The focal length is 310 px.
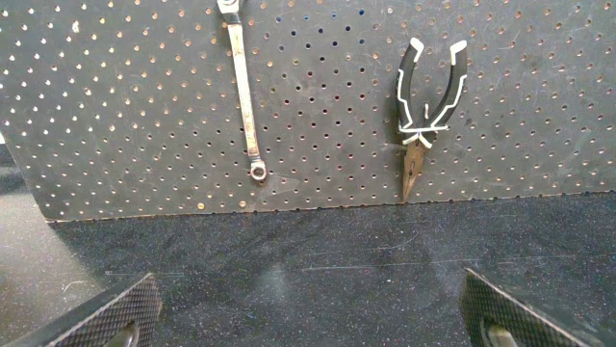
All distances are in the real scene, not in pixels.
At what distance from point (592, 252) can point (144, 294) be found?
37.4 cm

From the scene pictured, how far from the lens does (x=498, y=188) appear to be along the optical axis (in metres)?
0.36

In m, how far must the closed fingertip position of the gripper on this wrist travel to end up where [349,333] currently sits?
0.17

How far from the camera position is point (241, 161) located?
35.7cm

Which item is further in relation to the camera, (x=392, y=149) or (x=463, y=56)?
(x=392, y=149)

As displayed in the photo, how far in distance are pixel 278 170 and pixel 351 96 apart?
11.5 cm

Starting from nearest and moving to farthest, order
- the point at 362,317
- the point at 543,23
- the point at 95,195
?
the point at 362,317, the point at 543,23, the point at 95,195

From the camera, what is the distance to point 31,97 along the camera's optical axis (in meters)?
0.33

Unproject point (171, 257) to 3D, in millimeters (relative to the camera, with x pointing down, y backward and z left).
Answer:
(88, -330, 137)

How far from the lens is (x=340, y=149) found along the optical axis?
347 millimetres

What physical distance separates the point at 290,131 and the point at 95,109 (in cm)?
21.3

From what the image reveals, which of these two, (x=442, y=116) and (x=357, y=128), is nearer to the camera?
(x=442, y=116)

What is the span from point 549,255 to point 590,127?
15.1 centimetres

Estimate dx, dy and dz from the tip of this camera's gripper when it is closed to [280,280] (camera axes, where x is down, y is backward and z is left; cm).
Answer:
(6.3, -19.5, 1.9)

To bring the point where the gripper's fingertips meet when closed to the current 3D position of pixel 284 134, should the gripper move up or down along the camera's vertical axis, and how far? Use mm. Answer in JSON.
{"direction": "up", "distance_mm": 79}

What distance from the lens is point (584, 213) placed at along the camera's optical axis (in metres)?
0.33

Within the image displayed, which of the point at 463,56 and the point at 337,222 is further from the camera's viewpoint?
the point at 337,222

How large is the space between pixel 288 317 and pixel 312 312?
2.0 centimetres

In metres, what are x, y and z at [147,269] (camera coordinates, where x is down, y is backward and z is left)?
(0.097, -0.317, 0.157)

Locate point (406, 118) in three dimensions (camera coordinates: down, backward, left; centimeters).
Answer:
(-5.4, -30.1, -10.2)

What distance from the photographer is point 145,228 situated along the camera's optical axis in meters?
0.38

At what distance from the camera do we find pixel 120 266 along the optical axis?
324 mm

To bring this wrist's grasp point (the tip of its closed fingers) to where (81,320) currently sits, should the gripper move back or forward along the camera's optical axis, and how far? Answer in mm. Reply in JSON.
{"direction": "back", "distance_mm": 26}

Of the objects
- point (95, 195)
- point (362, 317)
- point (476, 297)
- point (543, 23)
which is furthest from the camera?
point (95, 195)

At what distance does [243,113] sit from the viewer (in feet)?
1.07

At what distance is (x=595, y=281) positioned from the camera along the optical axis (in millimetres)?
261

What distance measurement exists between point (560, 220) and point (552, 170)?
2.29 inches
